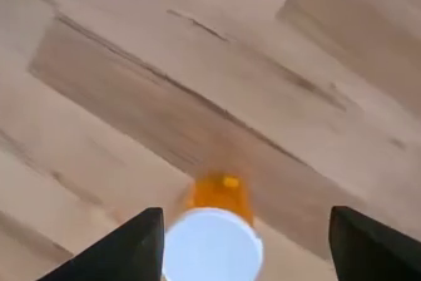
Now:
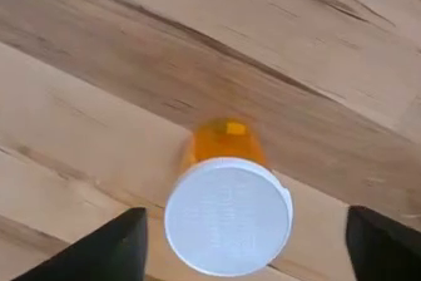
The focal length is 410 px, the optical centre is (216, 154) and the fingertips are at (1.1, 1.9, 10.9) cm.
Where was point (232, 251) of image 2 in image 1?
out of view
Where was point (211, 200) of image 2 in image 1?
[200, 240]
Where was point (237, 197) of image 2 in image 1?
[220, 241]
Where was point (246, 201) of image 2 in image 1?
[226, 245]
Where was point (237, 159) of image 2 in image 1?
[224, 211]
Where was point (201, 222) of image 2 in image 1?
[190, 257]
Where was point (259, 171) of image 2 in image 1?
[240, 223]
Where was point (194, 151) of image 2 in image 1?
[194, 196]
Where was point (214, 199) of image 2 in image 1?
[202, 240]
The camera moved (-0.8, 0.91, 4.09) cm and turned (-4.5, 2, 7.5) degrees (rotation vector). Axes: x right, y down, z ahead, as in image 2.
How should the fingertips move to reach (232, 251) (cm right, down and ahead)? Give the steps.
Match in image 1: out of view, so can't triangulate
Estimated depth ≈ 14.7 cm
Right of the camera = (x - centre x) * depth / focal length = (232 - 216) * 14.7 / 410 = 0.6 cm
Down from the camera = (y - centre y) * depth / focal length = (251 - 154) * 14.7 / 410 = 3.5 cm
From the fingertips = (right, down, depth) - fingertips = (0.6, 3.5, 14.7) - (1.1, 1.9, 10.9) = (-0.5, 1.6, 3.8) cm
Would closing now pinch that exact spot? no
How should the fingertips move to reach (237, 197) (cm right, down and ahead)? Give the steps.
Match in image 1: (220, 241)
Lens distortion: small
Without the rotation = (220, 241) rotated by (4.5, -2, -7.5) degrees = (215, 208)
Disparity in x = 215 - 237 = -22 px
Pixels from centre = 215 - 216 = -1 px
Depth = (focal length * move right - pixels from centre * move ahead) / disparity = (410 * (-0.8) - (-1) * 4.09) / (-22) = (-328 - (-4.09)) / (-22) = -323.91 / (-22) = 14.7 cm
Right of the camera = (x - centre x) * depth / focal length = (237 - 216) * 14.7 / 410 = 0.8 cm
Down from the camera = (y - centre y) * depth / focal length = (197 - 154) * 14.7 / 410 = 1.5 cm
From the fingertips = (right, down, depth) - fingertips = (0.8, 1.5, 14.7) - (1.1, 1.9, 10.9) = (-0.3, -0.4, 3.8) cm
Would closing now pinch that exact spot? no
